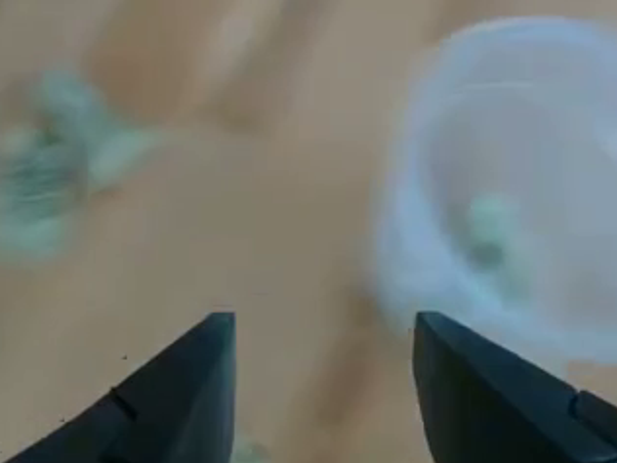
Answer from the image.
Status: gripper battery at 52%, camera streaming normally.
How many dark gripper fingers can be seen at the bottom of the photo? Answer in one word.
Two
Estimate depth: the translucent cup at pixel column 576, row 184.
about 23.6 centimeters
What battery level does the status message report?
The status message reports a gripper battery level of 52%.
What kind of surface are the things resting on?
A light brown, wood-like surface
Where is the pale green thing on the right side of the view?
It is in the whitish, see-through container.
